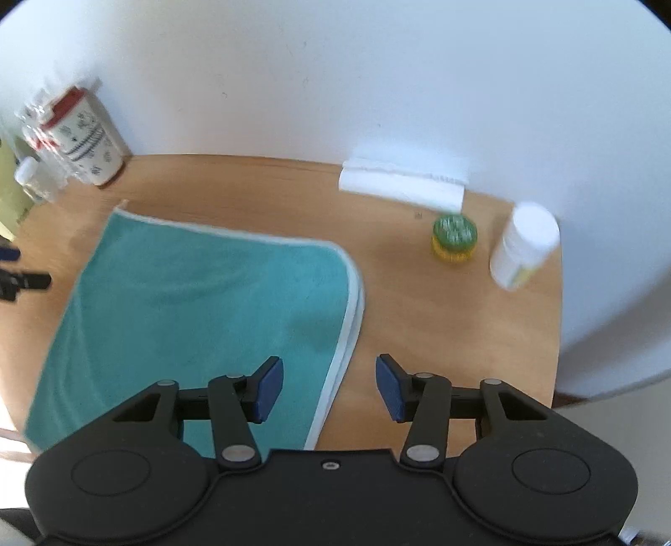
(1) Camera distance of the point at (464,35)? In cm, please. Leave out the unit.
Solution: 15.4
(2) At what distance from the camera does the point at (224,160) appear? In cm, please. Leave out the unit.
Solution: 36.3
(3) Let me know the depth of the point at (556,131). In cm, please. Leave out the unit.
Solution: 18.1
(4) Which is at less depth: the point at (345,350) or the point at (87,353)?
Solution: point at (345,350)
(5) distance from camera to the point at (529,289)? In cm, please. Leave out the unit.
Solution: 22.6
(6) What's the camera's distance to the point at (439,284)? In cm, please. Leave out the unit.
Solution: 24.4
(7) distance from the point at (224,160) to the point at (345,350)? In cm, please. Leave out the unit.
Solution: 28.7
